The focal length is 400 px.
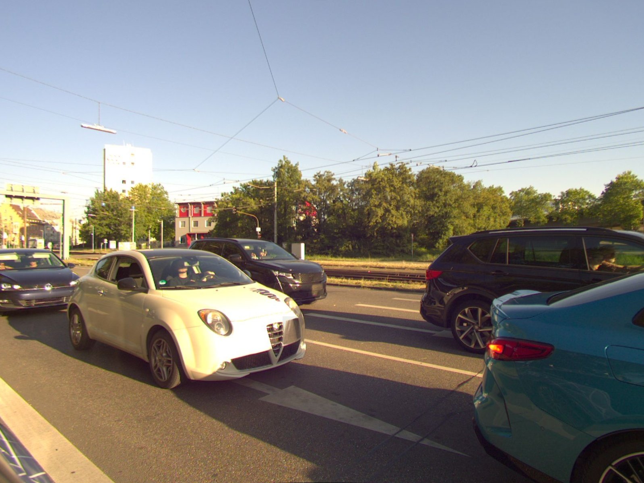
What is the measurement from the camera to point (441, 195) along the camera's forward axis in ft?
160

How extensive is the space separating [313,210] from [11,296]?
173 ft

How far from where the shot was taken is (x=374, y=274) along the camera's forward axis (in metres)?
22.3

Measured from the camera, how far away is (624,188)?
71.6m

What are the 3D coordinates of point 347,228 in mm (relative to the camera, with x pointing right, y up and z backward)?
(3424, 1632, -52679)

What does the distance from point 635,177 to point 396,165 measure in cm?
5422

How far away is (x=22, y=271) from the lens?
29.8ft

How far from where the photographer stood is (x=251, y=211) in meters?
62.2

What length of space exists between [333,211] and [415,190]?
45.7 ft

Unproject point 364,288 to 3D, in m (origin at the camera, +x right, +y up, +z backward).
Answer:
(1.50, -1.59, -14.01)

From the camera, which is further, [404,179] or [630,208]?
[630,208]

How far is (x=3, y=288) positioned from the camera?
838cm

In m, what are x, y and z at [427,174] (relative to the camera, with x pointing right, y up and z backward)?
(12.65, 7.74, -47.85)

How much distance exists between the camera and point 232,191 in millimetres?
64922

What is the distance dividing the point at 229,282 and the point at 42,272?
6.71 meters

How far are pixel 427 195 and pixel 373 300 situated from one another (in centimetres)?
3876

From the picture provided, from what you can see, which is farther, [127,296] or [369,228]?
[369,228]

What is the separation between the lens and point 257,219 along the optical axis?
68.0 metres

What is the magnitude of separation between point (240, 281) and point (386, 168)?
150ft

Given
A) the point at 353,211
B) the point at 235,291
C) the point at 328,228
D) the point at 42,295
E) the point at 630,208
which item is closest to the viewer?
the point at 235,291

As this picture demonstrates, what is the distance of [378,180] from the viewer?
46.6 m

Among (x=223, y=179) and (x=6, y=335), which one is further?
(x=223, y=179)

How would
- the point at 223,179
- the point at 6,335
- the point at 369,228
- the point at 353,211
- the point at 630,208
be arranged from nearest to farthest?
the point at 6,335
the point at 223,179
the point at 369,228
the point at 353,211
the point at 630,208
